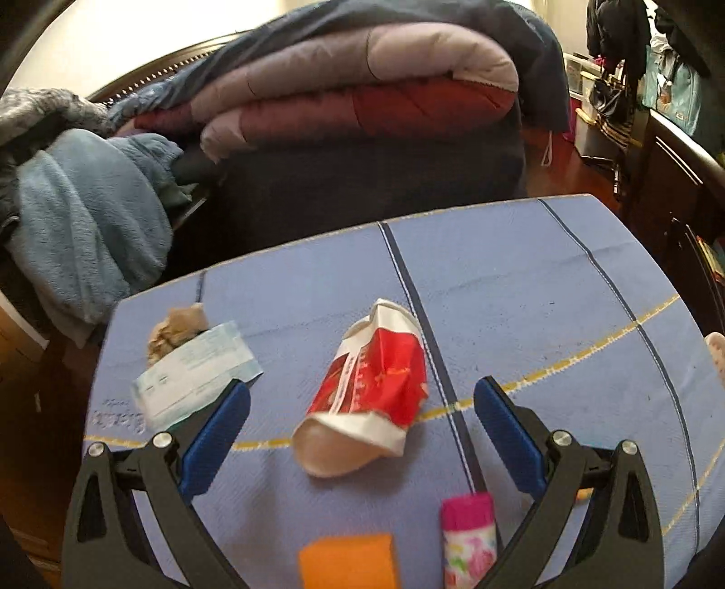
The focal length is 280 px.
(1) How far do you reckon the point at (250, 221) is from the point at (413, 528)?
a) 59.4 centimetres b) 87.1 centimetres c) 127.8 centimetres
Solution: a) 59.4 centimetres
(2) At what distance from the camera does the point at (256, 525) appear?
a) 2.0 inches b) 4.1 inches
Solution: b) 4.1 inches
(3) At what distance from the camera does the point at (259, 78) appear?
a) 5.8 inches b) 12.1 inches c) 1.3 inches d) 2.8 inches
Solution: b) 12.1 inches
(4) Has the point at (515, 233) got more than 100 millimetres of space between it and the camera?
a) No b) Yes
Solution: b) Yes
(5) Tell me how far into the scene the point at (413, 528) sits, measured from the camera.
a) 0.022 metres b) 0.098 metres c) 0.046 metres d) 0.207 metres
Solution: b) 0.098 metres
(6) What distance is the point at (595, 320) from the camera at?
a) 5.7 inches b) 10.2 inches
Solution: a) 5.7 inches
